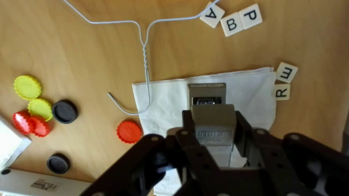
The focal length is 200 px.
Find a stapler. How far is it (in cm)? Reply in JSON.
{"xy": [207, 90], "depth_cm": 18.0}
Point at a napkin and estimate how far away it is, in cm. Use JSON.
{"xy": [163, 105], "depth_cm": 24.4}
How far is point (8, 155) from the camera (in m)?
0.30
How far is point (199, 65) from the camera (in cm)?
22.5
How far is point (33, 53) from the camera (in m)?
0.25
